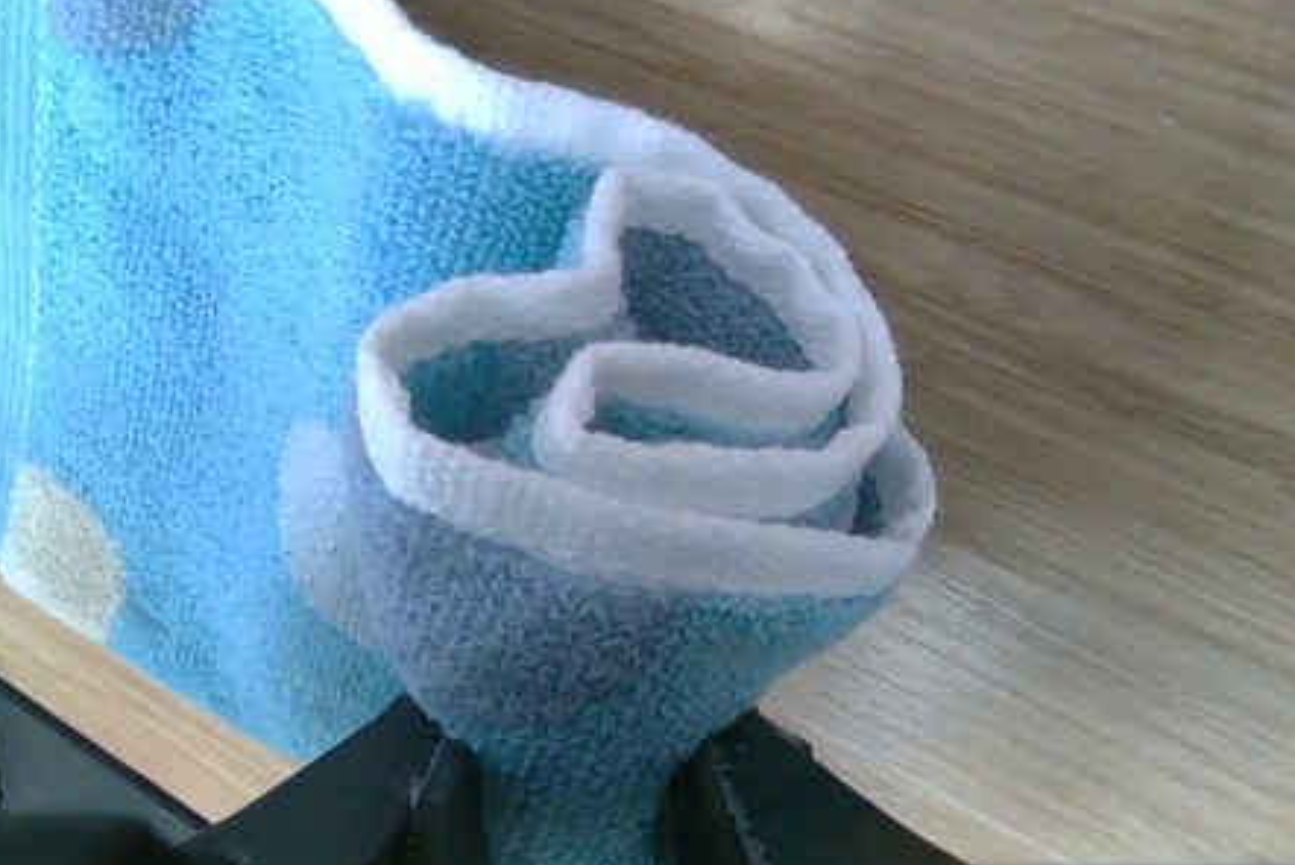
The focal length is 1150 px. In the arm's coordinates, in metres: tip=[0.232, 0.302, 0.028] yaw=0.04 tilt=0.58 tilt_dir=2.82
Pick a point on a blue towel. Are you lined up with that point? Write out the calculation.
Blue towel: pixel (332, 277)
Where the gripper would land: (640, 570)
Offset right in the picture ~ -0.034 m
Offset up in the picture ~ 0.043 m
Picture right, in the arm's axes = (cos(yaw), sin(yaw)) = (cos(0.04), sin(0.04)) = (0.999, 0.040)
Picture up, in the arm's axes = (-sin(yaw), cos(yaw)) = (-0.040, 0.999)
Move = offset right * picture right + offset up * picture up = -0.034 * (0.999, 0.040) + 0.043 * (-0.040, 0.999) = (-0.036, 0.042) m
Target = tip + move = (0.232, 0.302) + (-0.036, 0.042) = (0.196, 0.344) m
Distance to move = sqrt((-0.036)**2 + 0.042**2) = 0.055 m
Lined up (within 0.02 m)? 0.055 >= 0.02, so no
